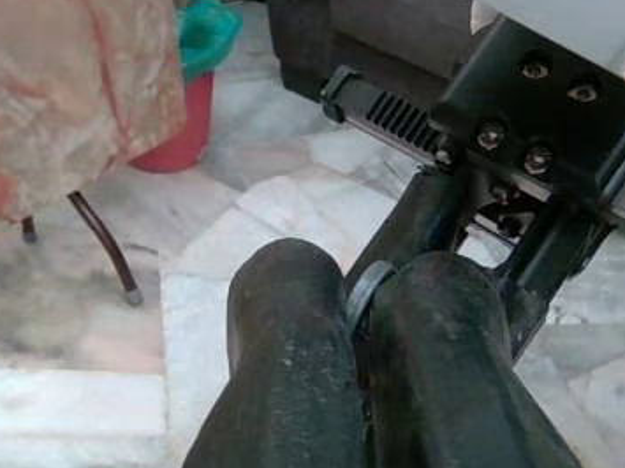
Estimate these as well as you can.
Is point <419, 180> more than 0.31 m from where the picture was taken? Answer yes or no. No
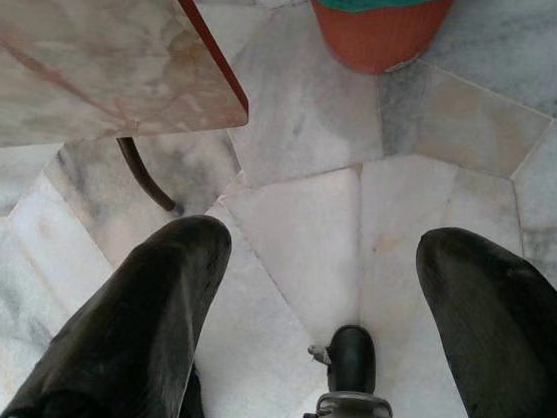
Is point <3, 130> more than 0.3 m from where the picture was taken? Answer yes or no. Yes
